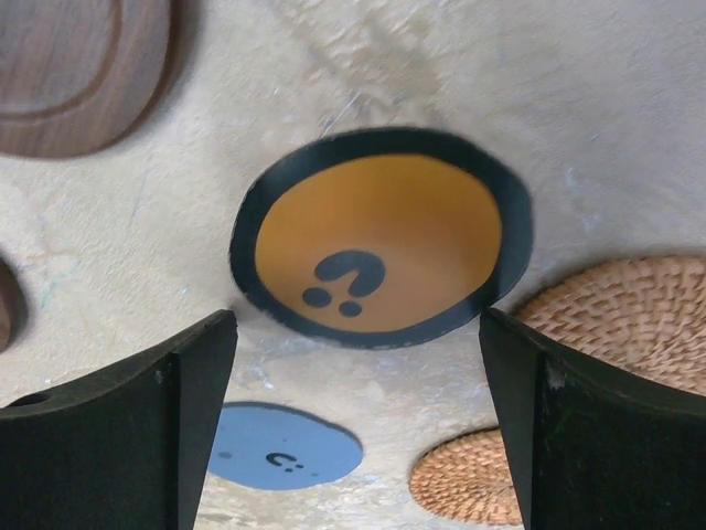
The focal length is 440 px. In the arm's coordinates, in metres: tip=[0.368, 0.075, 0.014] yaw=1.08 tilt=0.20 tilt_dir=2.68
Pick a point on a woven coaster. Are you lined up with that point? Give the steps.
Woven coaster: at (633, 314)
Going straight down, the gripper lands at: (357, 316)
Error right in the picture ≈ 0.092 m
Error up in the picture ≈ 0.005 m
Picture right, in the arm's axes = (cos(yaw), sin(yaw)) = (cos(1.08), sin(1.08)) = (0.471, 0.882)
Picture up, in the arm's axes = (-sin(yaw), cos(yaw)) = (-0.882, 0.471)
Move = error right × picture right + error up × picture up = 0.092 × (0.471, 0.882) + 0.005 × (-0.882, 0.471) = (0.039, 0.083) m
Target = tip + move = (0.368, 0.075) + (0.039, 0.083) = (0.407, 0.158) m
Distance to move = √(0.039² + 0.083²) = 0.092 m
Lined up (within 0.02 m)? 0.092 ≥ 0.02, so no
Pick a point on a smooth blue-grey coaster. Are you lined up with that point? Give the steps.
Smooth blue-grey coaster: at (270, 446)
Going straight down, the gripper lands at: (357, 316)
Error right in the picture ≈ -0.043 m
Error up in the picture ≈ -0.091 m
Picture right, in the arm's axes = (cos(yaw), sin(yaw)) = (cos(1.08), sin(1.08)) = (0.471, 0.882)
Picture up, in the arm's axes = (-sin(yaw), cos(yaw)) = (-0.882, 0.471)
Move = error right × picture right + error up × picture up = -0.043 × (0.471, 0.882) + (-0.091) × (-0.882, 0.471) = (0.060, -0.081) m
Target = tip + move = (0.368, 0.075) + (0.060, -0.081) = (0.428, -0.006) m
Distance to move = √(0.060² + (-0.081)²) = 0.101 m
Lined up (within 0.02 m)? 0.101 ≥ 0.02, so no
